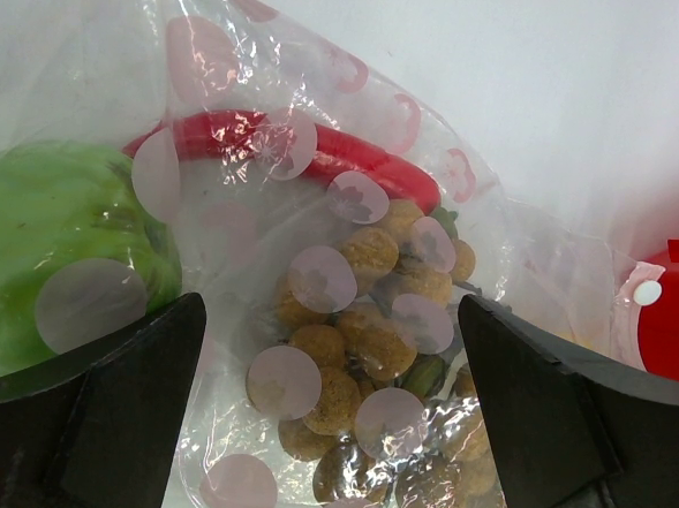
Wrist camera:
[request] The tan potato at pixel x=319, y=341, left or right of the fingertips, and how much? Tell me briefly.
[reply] 0.5 cm left, approximately.
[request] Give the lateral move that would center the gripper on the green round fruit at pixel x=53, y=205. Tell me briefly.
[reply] Something like 7.7 cm left.
